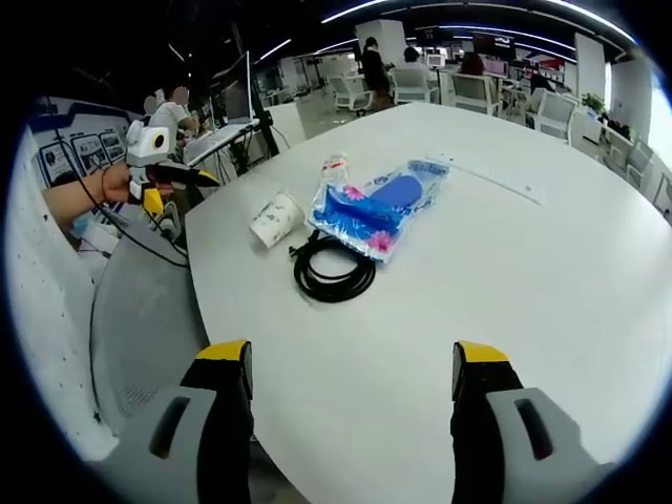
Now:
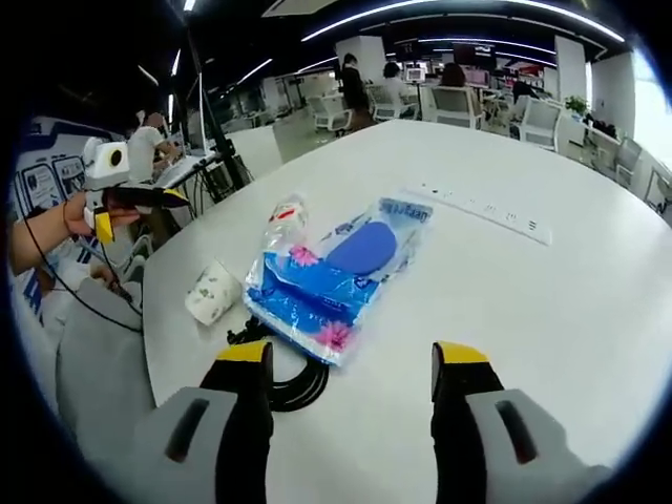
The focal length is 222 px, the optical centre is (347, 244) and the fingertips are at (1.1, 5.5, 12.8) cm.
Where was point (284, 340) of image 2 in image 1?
[341, 245]
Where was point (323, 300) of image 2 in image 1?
[375, 214]
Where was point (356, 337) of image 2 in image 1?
[396, 243]
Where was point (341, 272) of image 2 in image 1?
[383, 204]
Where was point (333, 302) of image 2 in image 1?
[383, 215]
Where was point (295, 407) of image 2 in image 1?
[348, 297]
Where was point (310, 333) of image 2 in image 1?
[362, 239]
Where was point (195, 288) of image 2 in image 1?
[262, 214]
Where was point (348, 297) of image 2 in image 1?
[391, 214]
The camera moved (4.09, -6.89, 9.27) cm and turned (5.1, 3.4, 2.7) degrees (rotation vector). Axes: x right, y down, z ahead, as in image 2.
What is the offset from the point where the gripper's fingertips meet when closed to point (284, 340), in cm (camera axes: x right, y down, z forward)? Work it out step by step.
Same point in image 1: (341, 245)
Lens distortion: too large to triangulate
Estimated depth ≈ 22.8 cm
Right of the camera ≈ -7.3 cm
Down from the camera ≈ 11.0 cm
Offset = (right, down, depth) − fingertips = (-7.3, 11.0, 22.8) − (1.1, 5.5, 12.8) = (-8.4, 5.5, 10.0) cm
Would closing now pinch that exact spot? no
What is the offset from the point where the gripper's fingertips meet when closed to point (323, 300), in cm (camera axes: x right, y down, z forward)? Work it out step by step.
Same point in image 1: (375, 214)
Lens distortion: small
With the camera's turn undone = (375, 214) rotated by (-5.1, -3.4, -2.7) degrees = (361, 233)
Disparity in y = 233 − 300 = -67 px
Pixels from centre = 233 − 244 = -11 px
Depth = (focal length × move down − pixels from centre × move ahead) / disparity = (222 × (-6.89) − (-11) × 9.27) / (-67) = (-1529.58 − (-101.97)) / (-67) = -1427.61 / (-67) = 21.3 cm
Right of the camera ≈ -2.3 cm
Down from the camera ≈ 5.6 cm
Offset = (right, down, depth) − fingertips = (-2.3, 5.6, 21.3) − (1.1, 5.5, 12.8) = (-3.4, 0.1, 8.5) cm
Would closing now pinch that exact spot? no
